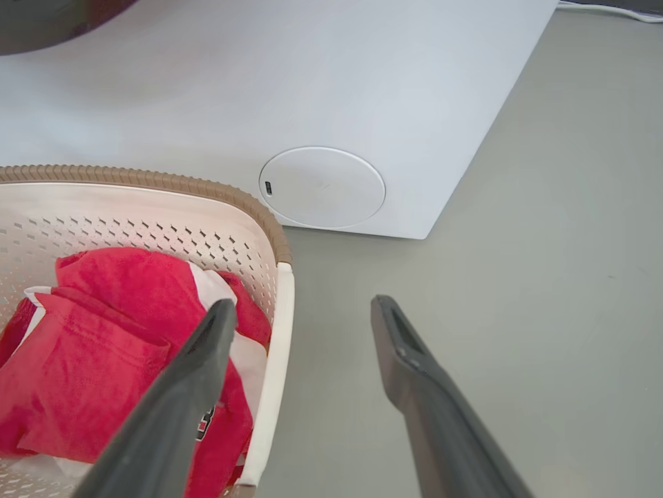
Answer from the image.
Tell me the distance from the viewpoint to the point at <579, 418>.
About 0.312 meters.
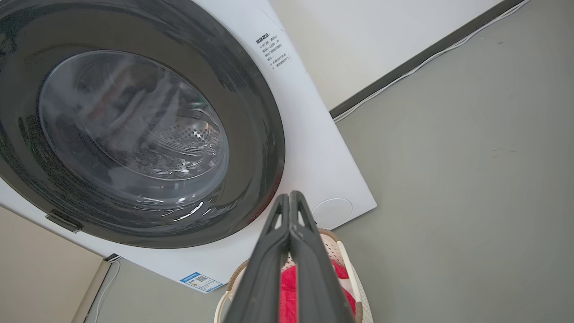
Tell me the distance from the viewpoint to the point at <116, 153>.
About 0.438 meters.
